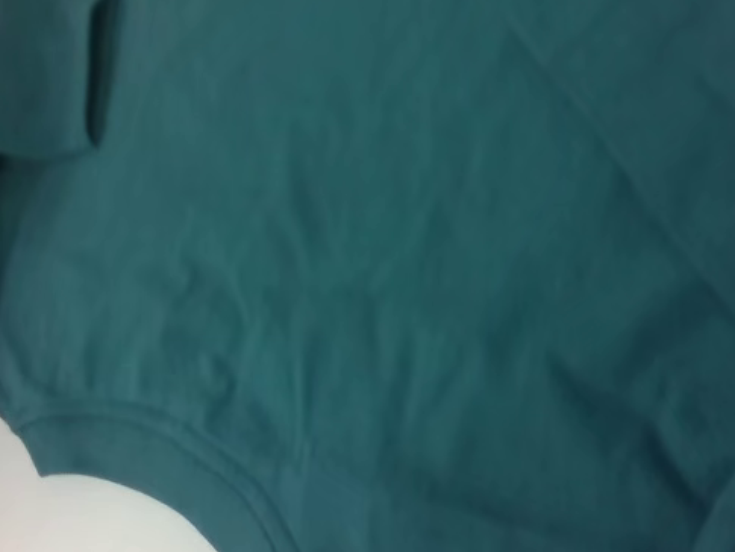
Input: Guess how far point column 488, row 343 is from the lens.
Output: About 24.6 cm from the camera.
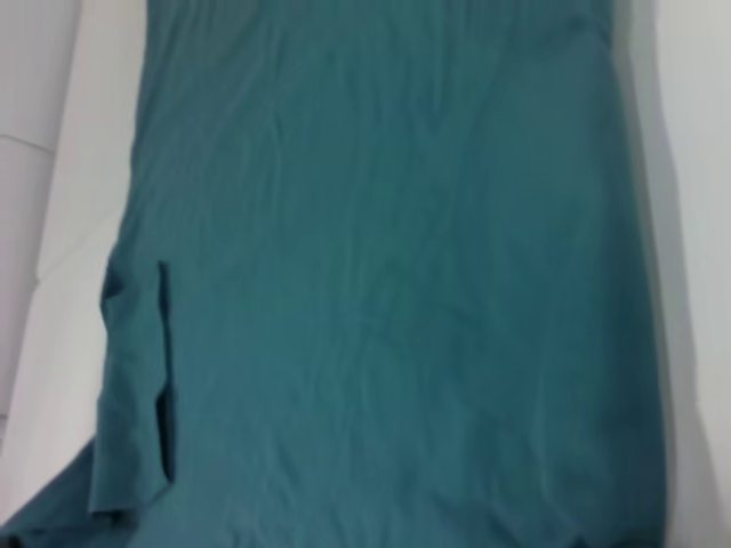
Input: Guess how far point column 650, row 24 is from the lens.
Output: About 31.5 cm from the camera.
